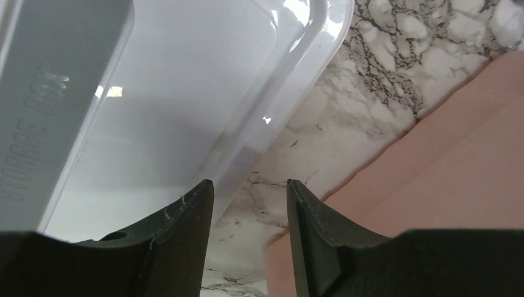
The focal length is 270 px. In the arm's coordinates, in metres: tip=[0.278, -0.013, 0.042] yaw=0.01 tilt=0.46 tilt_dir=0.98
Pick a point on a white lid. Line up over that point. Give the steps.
White lid: at (173, 93)
Going straight down, the gripper lands at: (242, 164)
Error right in the picture ≈ -0.035 m
Error up in the picture ≈ 0.047 m
Picture right, in the arm's axes = (cos(yaw), sin(yaw)) = (cos(0.01), sin(0.01)) = (1.000, 0.010)
Picture up, in the arm's axes = (-sin(yaw), cos(yaw)) = (-0.010, 1.000)
Move = error right · picture right + error up · picture up = -0.035 · (1.000, 0.010) + 0.047 · (-0.010, 1.000) = (-0.035, 0.047) m
Target = tip + move = (0.278, -0.013) + (-0.035, 0.047) = (0.243, 0.034) m
Length of the move = √((-0.035)² + 0.047²) = 0.059 m
Lined up to begin with (within 0.02 m)? 0.059 ≥ 0.02, so no
